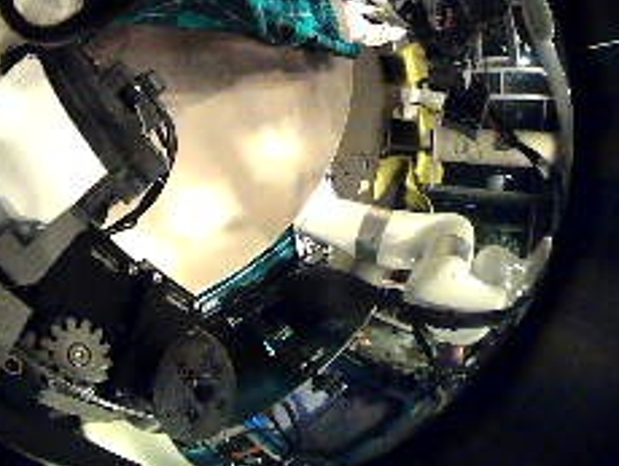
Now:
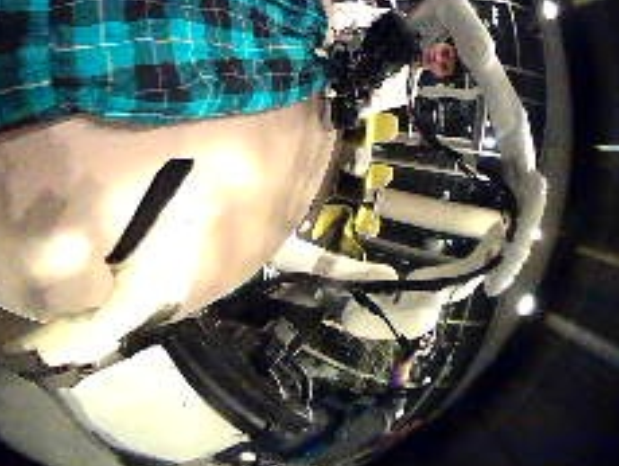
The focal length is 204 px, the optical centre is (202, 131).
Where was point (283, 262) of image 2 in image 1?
[319, 230]
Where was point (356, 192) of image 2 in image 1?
[411, 138]
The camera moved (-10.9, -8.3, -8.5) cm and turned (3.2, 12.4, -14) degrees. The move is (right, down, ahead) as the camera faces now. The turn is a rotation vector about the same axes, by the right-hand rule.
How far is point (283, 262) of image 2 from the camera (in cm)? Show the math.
Match in image 1: (319, 230)
Lens distortion: too large to triangulate
Depth by eye: about 42.4 cm
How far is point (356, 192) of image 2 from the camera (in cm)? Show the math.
Match in image 1: (411, 138)
Lens distortion: too large to triangulate
Depth by eye: about 261.3 cm
